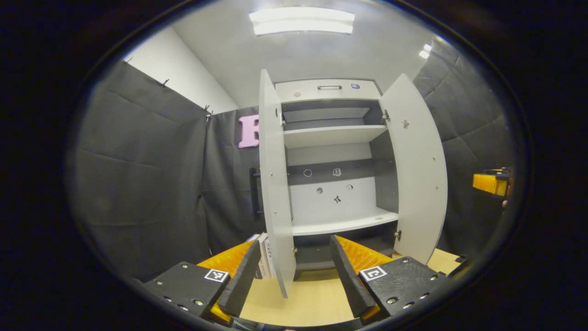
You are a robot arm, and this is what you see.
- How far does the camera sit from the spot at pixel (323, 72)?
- 157.6 centimetres
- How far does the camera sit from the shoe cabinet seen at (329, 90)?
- 48.0 centimetres
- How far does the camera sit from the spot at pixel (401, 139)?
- 39.9 centimetres
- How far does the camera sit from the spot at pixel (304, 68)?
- 153.0 centimetres
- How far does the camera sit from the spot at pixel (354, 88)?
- 47.9 centimetres
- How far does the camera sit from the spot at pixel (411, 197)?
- 36.5 centimetres
